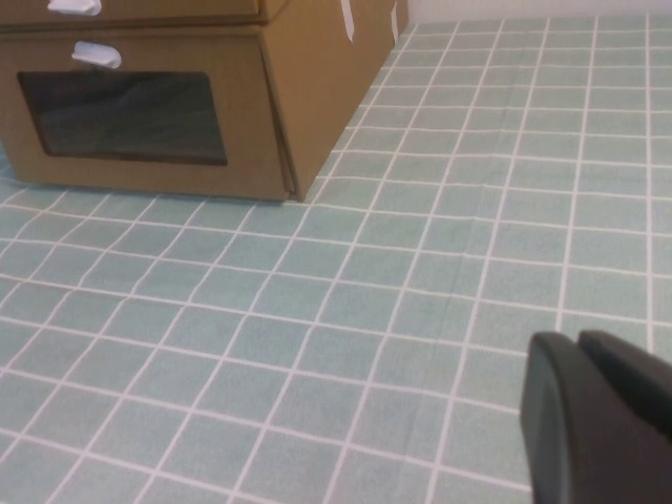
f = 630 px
Is the camera more than 30 cm away from pixel (x=487, y=101)? Return a boolean. -> True
is pixel (x=426, y=474) further away than 60 cm from cam
Return a boolean. -> False
How far into the scene is pixel (x=376, y=270), counting from the camera? -> About 44.5 cm from the camera.
Depth of pixel (x=565, y=278) minus depth of pixel (x=491, y=447)? -> About 8.2 cm.
Checking: how far is pixel (x=35, y=63) from my camera right now? -> About 51.2 cm from the camera.
Find the depth of pixel (x=27, y=215). -> I'd say 57.7 cm.
Distance of pixel (x=376, y=270) relative to pixel (x=565, y=278)? -> 12.3 cm
